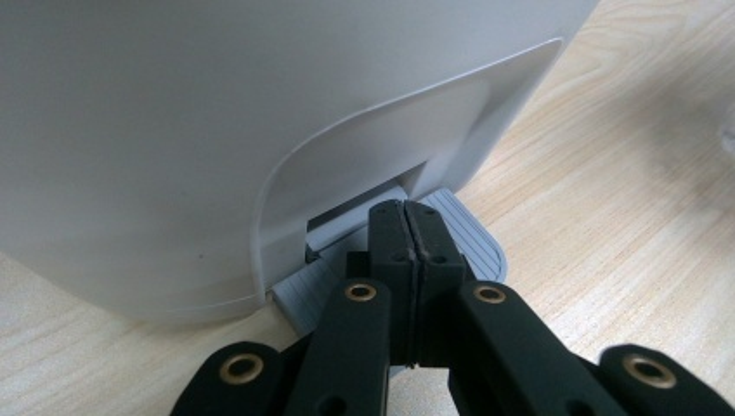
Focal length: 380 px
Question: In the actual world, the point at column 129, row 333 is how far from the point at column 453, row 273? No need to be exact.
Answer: 9 cm

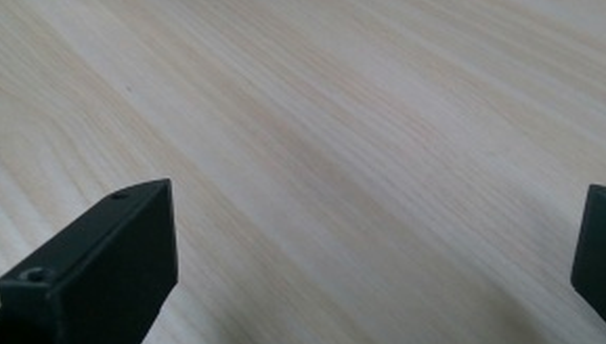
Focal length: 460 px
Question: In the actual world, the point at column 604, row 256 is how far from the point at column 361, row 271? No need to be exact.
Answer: 6 cm

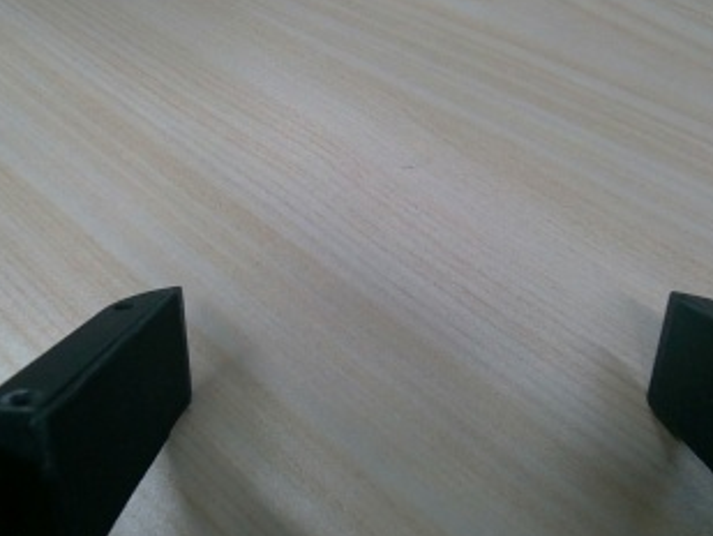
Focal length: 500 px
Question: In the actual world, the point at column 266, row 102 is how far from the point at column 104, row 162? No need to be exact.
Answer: 4 cm

